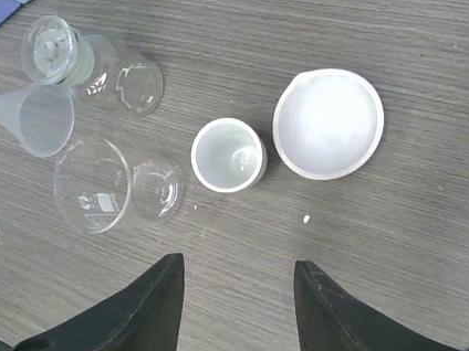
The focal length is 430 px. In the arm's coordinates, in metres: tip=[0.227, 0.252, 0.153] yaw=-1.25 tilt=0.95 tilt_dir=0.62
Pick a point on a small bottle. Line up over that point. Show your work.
Small bottle: pixel (104, 74)
Going straight down, the gripper lands at: (322, 249)
Error right in the image ≈ -0.120 m
Error up in the image ≈ 0.107 m
Image right, in the arm's axes = (cos(yaw), sin(yaw)) = (cos(-1.25), sin(-1.25)) = (0.315, -0.949)
Image up, in the arm's axes = (-sin(yaw), cos(yaw)) = (0.949, 0.315)
Move = error right × image right + error up × image up = -0.120 × (0.315, -0.949) + 0.107 × (0.949, 0.315) = (0.064, 0.148) m
New position = tip + move = (0.227, 0.252) + (0.064, 0.148) = (0.291, 0.400) m
Length of the move = √(0.064² + 0.148²) = 0.161 m
Lined up already (within 0.02 m)? 0.161 ≥ 0.02, so no
